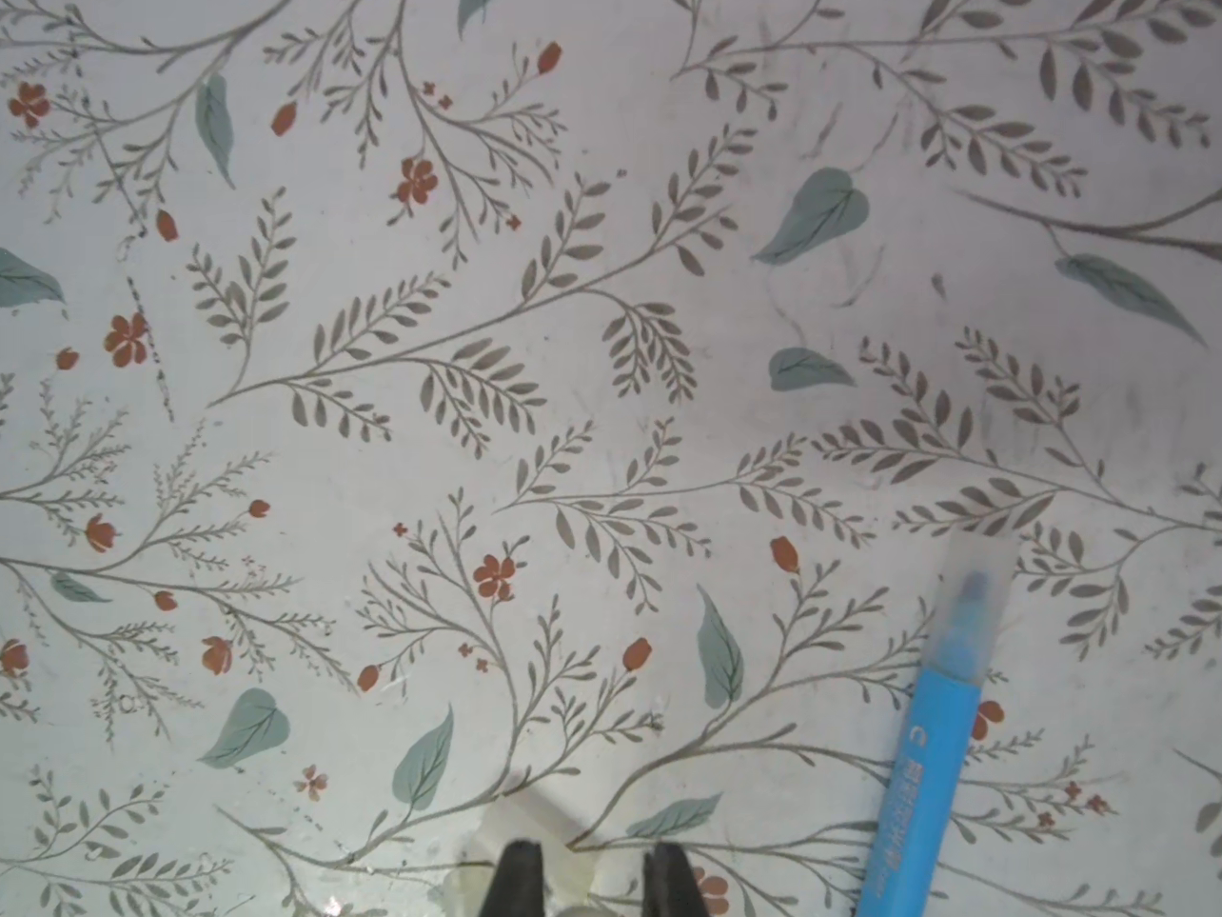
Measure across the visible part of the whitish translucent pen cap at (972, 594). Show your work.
Real size ~ 3.6 cm
Opposite edges: (954, 678), (986, 536)
Size in the image = sqrt((986 - 954)**2 + (678 - 536)**2) = 146 px
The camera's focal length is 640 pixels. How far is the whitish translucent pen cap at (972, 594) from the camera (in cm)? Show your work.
Depth = focal length * real size / size in the image = 640 * 3.6 / 146 = 15.8 cm
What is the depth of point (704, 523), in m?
0.186
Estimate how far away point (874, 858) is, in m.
0.176
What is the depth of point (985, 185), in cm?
17.2
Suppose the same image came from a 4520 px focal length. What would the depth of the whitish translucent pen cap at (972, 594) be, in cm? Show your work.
Depth = focal length * real size / size in the image = 4520 * 3.6 / 146 = 111.5 cm
